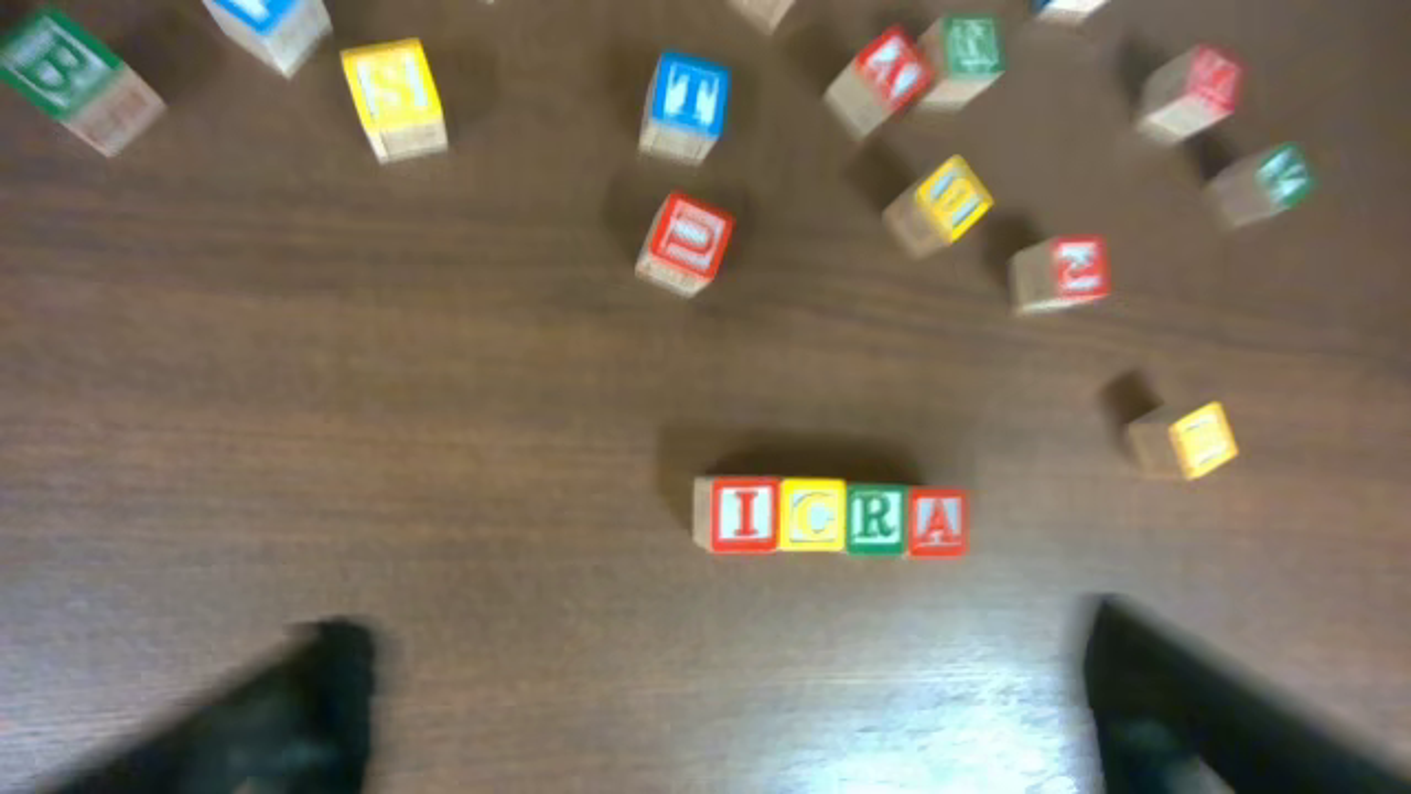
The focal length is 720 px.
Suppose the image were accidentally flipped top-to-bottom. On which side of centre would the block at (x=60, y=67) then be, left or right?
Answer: Left.
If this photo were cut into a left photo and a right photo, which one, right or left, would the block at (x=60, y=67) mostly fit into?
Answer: Left.
